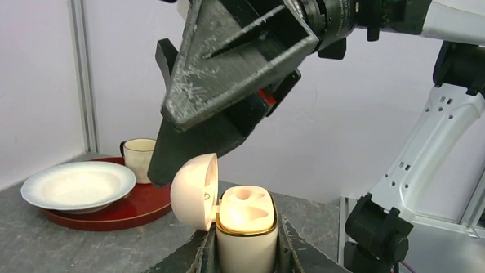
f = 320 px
1. How far are the gripper fingertips from the beige case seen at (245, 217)?
A. 30 mm
B. 19 mm
A
